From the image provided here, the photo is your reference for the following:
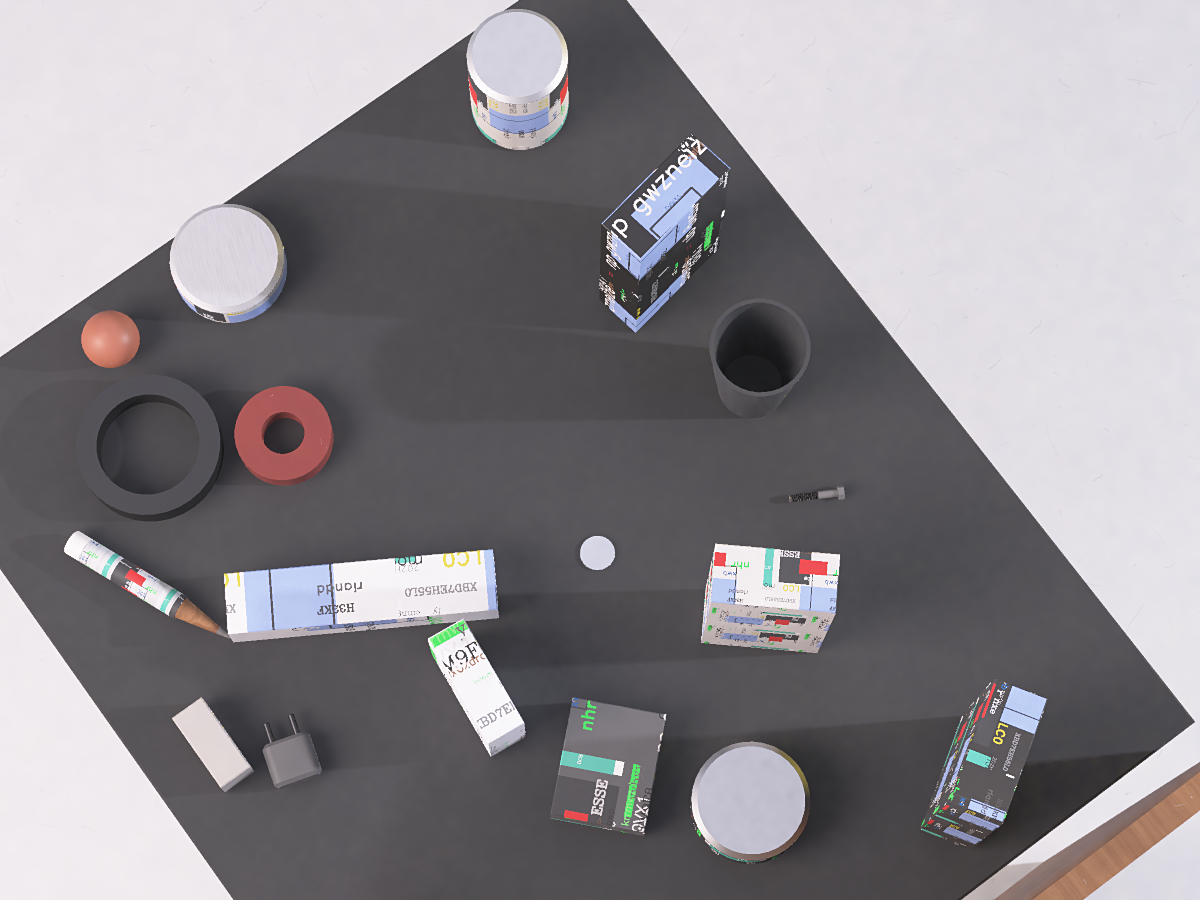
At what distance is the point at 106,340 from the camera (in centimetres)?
220.6

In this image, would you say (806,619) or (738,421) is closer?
(806,619)

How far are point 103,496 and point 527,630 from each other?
12.83 inches

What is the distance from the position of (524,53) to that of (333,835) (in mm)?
585

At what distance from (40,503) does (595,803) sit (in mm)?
469

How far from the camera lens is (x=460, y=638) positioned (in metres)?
2.13

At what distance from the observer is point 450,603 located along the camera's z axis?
2.17m

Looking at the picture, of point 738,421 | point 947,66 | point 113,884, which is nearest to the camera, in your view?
point 738,421

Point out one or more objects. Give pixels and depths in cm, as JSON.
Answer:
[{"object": "charger", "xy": [291, 757], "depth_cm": 216.0}]

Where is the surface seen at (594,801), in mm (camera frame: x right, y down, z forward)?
(-4, 252, 2146)

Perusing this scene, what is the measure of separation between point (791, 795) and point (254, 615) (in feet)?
1.34

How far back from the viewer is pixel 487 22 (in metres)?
2.19

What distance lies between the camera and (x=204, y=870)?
10.008 ft

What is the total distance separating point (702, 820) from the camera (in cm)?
213.5

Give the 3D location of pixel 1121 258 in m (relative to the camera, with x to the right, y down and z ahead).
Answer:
(0.558, -0.205, 3.207)

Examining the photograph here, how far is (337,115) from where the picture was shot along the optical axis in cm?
323.8

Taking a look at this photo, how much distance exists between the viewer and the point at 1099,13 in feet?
10.73

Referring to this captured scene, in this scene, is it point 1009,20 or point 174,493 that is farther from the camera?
point 1009,20
